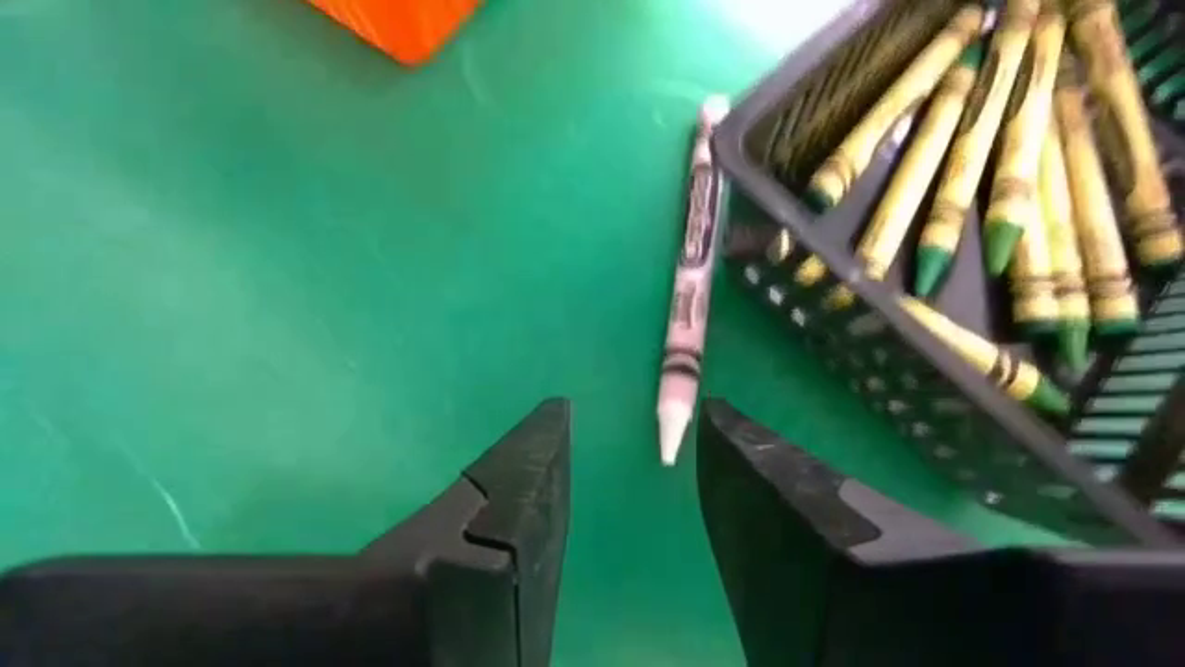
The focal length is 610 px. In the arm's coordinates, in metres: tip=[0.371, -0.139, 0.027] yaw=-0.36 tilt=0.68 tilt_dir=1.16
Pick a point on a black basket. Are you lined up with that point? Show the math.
Black basket: at (1002, 451)
Going straight down, the gripper lands at: (630, 451)
Offset right in the picture: about 0.062 m
Offset up in the picture: about -0.003 m
Picture right, in the arm's axes = (cos(yaw), sin(yaw)) = (cos(-0.36), sin(-0.36)) = (0.936, -0.352)
Picture up, in the arm's axes = (-sin(yaw), cos(yaw)) = (0.352, 0.936)
Move = offset right * picture right + offset up * picture up = 0.062 * (0.936, -0.352) + (-0.003) * (0.352, 0.936) = (0.057, -0.025) m
New position = tip + move = (0.371, -0.139) + (0.057, -0.025) = (0.428, -0.164) m
Length of the move = sqrt(0.057^2 + (-0.025)^2) = 0.062 m
Lined up (within 0.02 m)? 0.062 >= 0.02, so no
